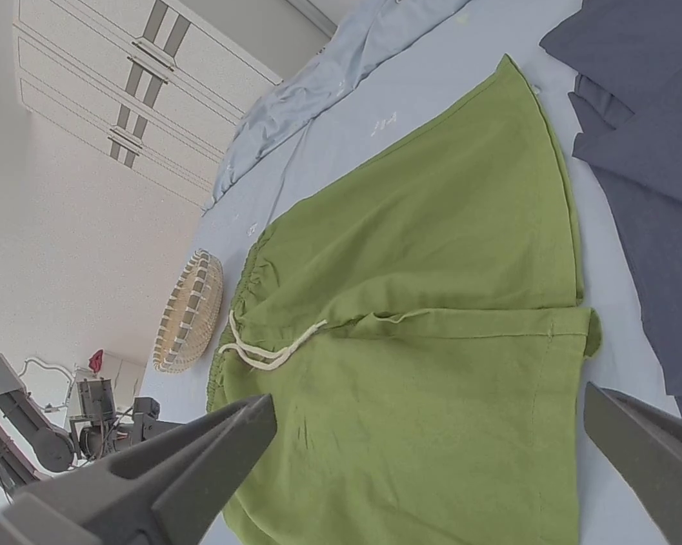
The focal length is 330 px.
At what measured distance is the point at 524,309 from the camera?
18.2 centimetres

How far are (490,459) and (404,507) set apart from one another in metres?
0.087

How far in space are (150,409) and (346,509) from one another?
1.223 feet

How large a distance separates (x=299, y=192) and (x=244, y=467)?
0.563 meters

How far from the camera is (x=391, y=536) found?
204 mm

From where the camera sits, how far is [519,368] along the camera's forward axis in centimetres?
15.7

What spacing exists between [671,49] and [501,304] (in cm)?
24.2

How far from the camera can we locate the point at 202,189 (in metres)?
2.287

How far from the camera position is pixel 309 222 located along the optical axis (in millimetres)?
482

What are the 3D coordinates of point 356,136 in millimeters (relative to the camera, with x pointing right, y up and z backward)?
(19, 220, -518)

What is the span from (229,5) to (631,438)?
5.652ft

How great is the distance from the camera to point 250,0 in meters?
1.251

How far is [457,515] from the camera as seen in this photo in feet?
0.574

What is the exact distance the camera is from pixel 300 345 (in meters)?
0.363

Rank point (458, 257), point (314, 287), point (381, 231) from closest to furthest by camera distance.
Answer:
1. point (458, 257)
2. point (381, 231)
3. point (314, 287)

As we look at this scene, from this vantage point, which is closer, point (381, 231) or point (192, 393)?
point (381, 231)

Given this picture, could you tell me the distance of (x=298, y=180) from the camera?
2.101 ft

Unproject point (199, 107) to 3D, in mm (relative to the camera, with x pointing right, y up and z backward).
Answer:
(-753, 804, -1559)

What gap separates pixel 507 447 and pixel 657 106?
0.242 meters

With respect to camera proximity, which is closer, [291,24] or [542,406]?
[542,406]

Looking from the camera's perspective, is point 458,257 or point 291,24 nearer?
point 458,257

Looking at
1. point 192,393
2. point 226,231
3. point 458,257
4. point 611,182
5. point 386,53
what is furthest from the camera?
point 226,231

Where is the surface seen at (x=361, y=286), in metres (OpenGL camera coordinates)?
(0.018, -0.013, -0.306)
